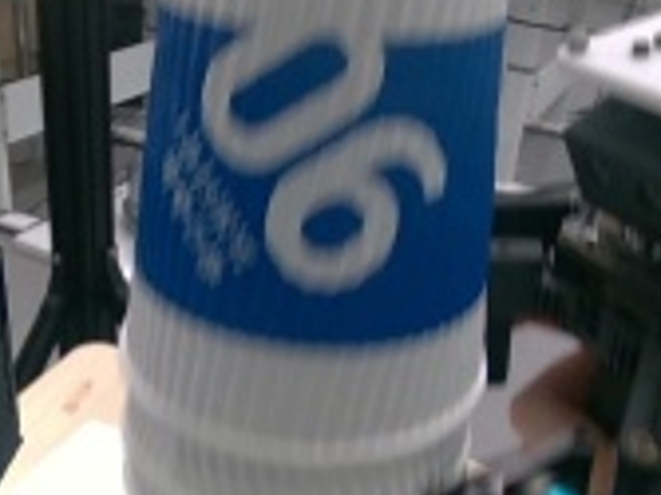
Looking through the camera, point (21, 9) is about 216.7 cm away.
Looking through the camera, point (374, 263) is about 14.3 cm away.
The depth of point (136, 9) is 283.9 cm.
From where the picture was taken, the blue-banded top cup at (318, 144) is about 13.6 cm away.
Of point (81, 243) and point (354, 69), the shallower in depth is point (354, 69).
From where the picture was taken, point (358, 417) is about 15.4 cm away.
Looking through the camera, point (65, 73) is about 123.4 cm away.
